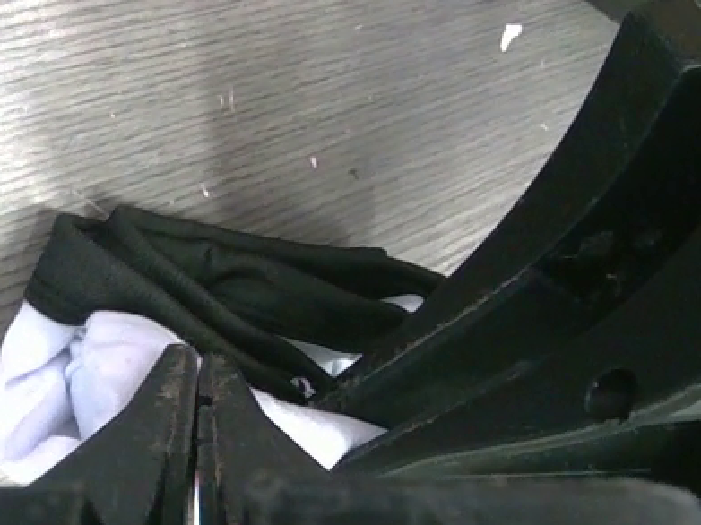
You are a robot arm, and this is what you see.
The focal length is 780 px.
- pixel (545, 384) observed depth: 14.1 cm
- depth at pixel (669, 167): 14.1 cm
- distance between pixel (669, 167) and pixel (187, 507): 9.9 cm
- pixel (578, 77) depth from viewpoint: 28.1 cm
- camera range to pixel (320, 382): 19.2 cm
- distance from camera to pixel (60, 378): 16.4 cm
